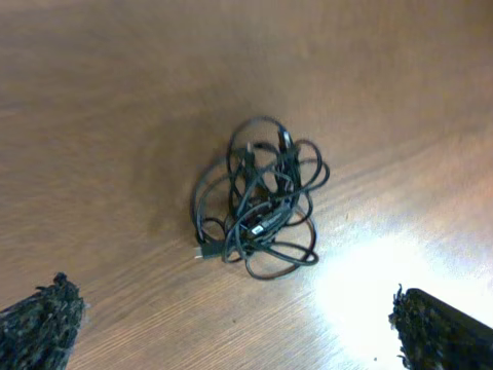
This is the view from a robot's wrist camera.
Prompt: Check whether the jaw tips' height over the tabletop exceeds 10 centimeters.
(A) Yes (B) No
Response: (A)

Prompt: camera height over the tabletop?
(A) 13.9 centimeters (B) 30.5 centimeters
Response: (B)

